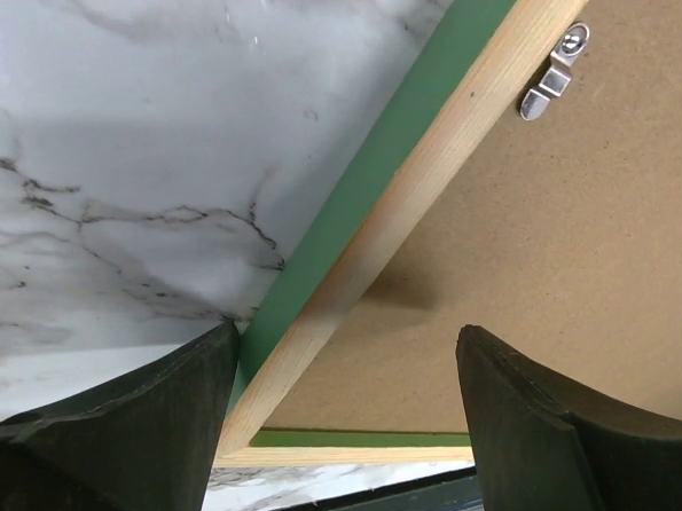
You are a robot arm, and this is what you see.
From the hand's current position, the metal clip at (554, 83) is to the right.
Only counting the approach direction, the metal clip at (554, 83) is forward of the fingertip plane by 1.1 in.
